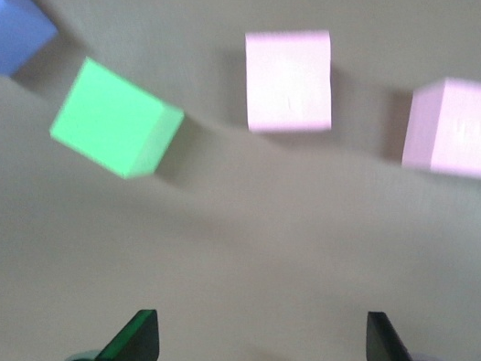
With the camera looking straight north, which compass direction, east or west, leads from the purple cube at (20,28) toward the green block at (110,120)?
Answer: east
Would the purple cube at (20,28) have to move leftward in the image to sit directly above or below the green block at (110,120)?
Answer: no
